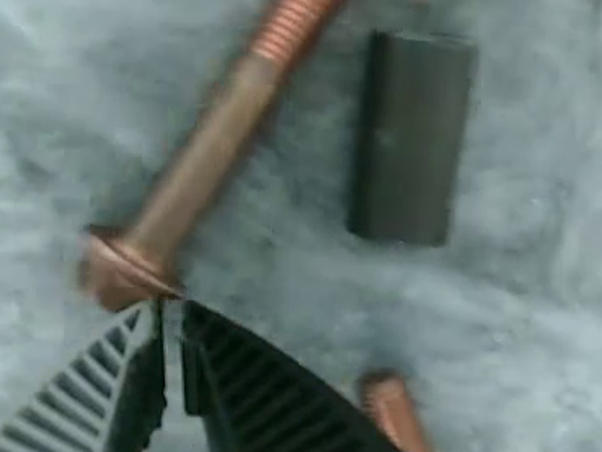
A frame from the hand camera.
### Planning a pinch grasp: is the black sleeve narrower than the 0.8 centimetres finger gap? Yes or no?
No.

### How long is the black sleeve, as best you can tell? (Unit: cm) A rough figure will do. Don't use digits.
Four centimetres.

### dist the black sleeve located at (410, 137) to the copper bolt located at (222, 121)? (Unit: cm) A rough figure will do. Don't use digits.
Three centimetres.

